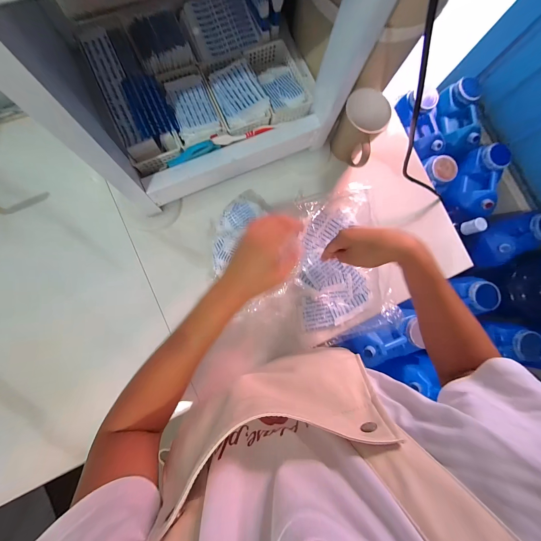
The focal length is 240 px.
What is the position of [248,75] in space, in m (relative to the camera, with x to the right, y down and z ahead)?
(-0.035, -0.309, 0.379)

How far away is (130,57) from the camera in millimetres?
370

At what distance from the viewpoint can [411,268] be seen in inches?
11.88

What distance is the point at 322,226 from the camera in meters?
0.461

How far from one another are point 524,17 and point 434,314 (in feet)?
4.925

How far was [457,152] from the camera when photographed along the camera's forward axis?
112.8cm

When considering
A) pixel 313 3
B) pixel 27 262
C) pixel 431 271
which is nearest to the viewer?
pixel 431 271

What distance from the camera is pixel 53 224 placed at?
430 millimetres

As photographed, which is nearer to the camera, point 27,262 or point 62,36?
point 62,36

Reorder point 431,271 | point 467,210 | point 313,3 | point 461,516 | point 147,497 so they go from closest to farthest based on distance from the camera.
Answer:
point 461,516, point 147,497, point 431,271, point 313,3, point 467,210

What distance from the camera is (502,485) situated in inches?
5.46

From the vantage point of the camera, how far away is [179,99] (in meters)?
0.360

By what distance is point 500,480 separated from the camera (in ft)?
0.461

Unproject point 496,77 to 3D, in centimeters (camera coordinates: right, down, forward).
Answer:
(104.6, -88.9, 110.6)

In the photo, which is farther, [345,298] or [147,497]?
[345,298]

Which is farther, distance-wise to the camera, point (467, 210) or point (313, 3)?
point (467, 210)

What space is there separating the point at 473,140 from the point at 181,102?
51.59 inches

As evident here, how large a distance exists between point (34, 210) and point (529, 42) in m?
1.773

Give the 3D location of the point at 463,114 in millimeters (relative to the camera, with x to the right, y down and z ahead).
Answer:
(891, -722, 1106)

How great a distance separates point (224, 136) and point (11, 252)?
42.4 centimetres

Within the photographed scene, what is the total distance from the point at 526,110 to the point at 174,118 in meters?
1.569

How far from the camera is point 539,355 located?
3.482 feet

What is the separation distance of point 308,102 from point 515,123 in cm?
137.0
